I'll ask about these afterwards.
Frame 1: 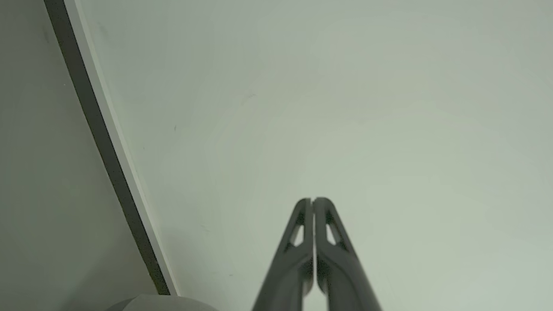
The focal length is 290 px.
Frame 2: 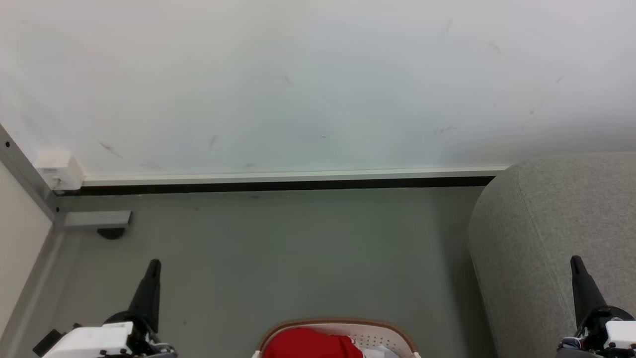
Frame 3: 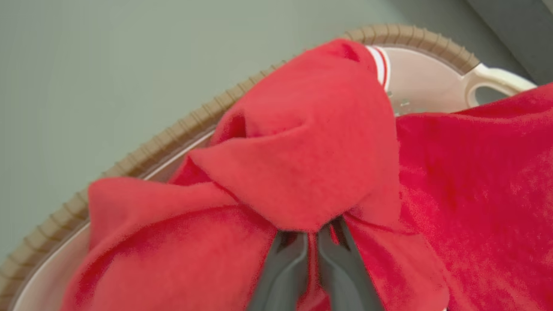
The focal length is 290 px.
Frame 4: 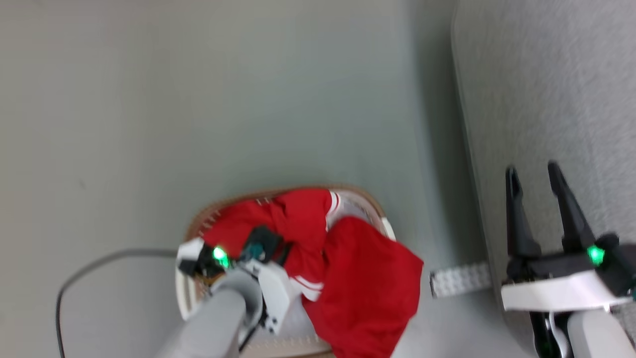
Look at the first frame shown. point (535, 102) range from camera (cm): 57
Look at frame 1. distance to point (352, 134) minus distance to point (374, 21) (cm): 10
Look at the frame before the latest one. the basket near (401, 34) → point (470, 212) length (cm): 11
